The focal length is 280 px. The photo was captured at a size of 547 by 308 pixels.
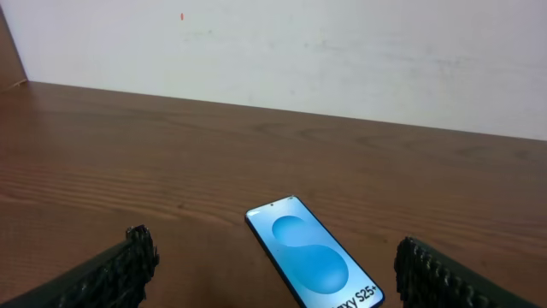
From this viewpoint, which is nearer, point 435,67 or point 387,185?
point 387,185

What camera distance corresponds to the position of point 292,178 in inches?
16.23

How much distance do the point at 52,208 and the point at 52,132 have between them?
200 millimetres

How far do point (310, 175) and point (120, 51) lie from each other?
0.471 meters

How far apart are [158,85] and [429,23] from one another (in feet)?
1.851

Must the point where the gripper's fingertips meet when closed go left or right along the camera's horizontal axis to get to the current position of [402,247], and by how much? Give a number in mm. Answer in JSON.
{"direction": "right", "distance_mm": 44}

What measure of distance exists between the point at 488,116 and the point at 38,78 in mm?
1009

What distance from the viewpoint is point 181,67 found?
58.3cm

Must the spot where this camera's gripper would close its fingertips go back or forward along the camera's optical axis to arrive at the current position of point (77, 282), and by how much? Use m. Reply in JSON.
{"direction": "back", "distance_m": 0.032}

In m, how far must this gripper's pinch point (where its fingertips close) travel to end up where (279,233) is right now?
0.220

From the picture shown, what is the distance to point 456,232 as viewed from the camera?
351 mm

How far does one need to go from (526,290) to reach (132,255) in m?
0.385

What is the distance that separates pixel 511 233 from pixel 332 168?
9.80 inches

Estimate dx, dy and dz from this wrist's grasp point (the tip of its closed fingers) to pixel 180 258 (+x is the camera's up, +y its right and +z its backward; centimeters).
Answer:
(-7.1, -9.4, -18.3)

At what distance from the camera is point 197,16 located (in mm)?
531

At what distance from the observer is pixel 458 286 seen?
0.216ft

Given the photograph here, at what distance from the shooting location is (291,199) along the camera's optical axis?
357 millimetres

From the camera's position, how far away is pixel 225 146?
1.535 ft

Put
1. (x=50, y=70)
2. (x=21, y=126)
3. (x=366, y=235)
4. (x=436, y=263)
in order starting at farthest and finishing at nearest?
(x=50, y=70)
(x=21, y=126)
(x=366, y=235)
(x=436, y=263)

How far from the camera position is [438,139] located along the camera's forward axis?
578mm

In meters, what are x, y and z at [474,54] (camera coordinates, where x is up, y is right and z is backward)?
(0.200, 0.399, -0.549)

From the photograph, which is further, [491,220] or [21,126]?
[21,126]

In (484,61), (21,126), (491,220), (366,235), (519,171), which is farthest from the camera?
(484,61)

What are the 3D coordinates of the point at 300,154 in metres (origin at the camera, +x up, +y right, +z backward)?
(0.000, 0.042, -0.471)

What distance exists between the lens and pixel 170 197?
1.153ft

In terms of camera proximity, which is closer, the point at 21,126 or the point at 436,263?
the point at 436,263

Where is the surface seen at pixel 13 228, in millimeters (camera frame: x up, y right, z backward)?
(-78, -273, -286)
